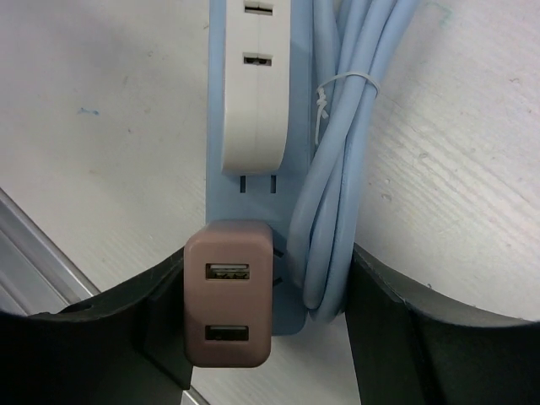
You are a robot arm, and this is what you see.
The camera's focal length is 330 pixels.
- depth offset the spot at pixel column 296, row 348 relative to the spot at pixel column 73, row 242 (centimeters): -4
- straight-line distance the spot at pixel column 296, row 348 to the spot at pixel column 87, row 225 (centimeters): 14
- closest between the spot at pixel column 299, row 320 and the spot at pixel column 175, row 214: spot at pixel column 299, row 320
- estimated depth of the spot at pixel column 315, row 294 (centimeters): 12
